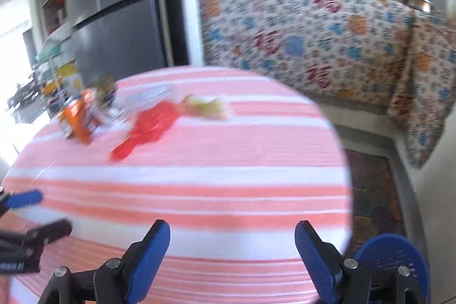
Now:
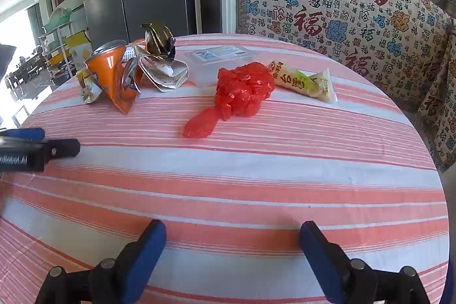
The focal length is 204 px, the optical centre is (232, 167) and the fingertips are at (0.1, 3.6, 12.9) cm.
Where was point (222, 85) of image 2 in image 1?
[136, 122]
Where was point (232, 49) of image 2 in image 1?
[161, 88]
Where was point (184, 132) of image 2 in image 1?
[111, 156]
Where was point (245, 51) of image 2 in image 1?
[169, 88]
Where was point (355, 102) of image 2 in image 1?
[256, 116]
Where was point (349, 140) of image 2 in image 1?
[231, 149]
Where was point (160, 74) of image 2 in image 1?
[109, 115]
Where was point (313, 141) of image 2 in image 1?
[197, 153]
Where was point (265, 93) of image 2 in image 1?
[167, 123]
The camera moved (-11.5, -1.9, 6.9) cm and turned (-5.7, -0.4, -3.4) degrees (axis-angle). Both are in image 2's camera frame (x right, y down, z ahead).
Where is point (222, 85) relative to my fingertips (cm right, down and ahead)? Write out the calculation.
Same point in image 1: (136, 122)
Lens distortion: too large to triangulate
Depth by eye ≈ 18.3 cm
Right of the camera ≈ -1.0 cm
Down from the camera ≈ -7.8 cm
From the fingertips = (right, down, depth) - fingertips = (-1.0, -7.8, 18.3) - (0.1, 3.6, 12.9) = (-1.1, -11.4, 5.4) cm
Between the fingers? no
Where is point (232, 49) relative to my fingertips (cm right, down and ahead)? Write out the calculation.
Same point in image 1: (161, 88)
Lens distortion: too large to triangulate
Depth by eye ≈ 24.8 cm
Right of the camera ≈ 0.1 cm
Down from the camera ≈ -16.4 cm
From the fingertips = (right, down, depth) - fingertips = (0.1, -16.4, 24.8) - (0.1, 3.6, 12.9) = (0.0, -20.0, 11.9) cm
Between the fingers? no
